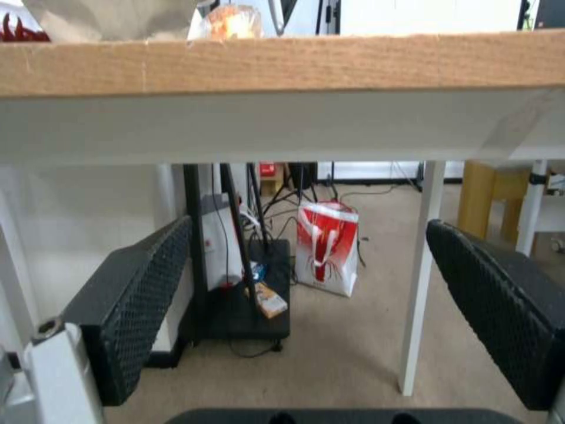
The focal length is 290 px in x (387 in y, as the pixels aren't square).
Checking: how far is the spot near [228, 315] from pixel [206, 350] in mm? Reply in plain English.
Somewhere around 124 millimeters.
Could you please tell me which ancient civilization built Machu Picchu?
Machu Picchu was built by the Inca civilization.
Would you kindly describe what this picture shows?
A gripper with two dark textured fingers faces the edge of a table, and beneath it a red and white bag with a lobster design stands on the floor near a black stand and some cables.
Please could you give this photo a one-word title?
Underneath
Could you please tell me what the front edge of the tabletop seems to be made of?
The front edge of the tabletop seems to be made of wood.
